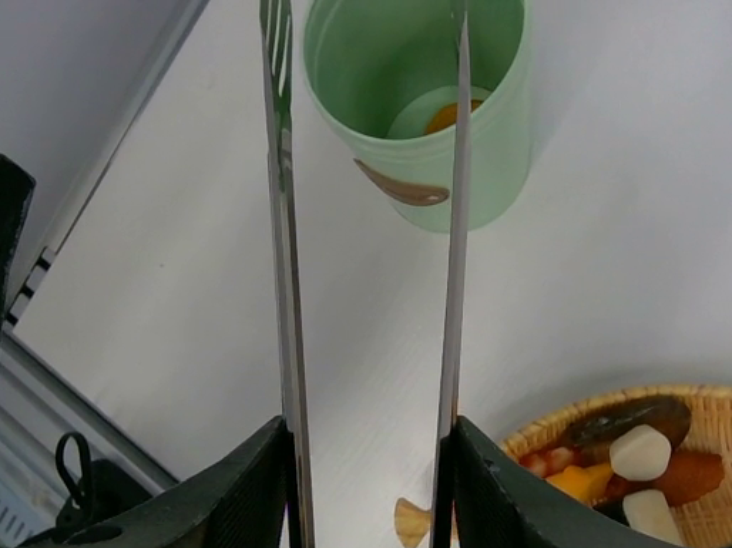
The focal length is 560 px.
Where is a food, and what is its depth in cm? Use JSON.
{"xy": [640, 454], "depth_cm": 31.2}
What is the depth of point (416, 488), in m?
0.384
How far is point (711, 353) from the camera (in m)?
0.344
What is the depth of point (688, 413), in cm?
32.0
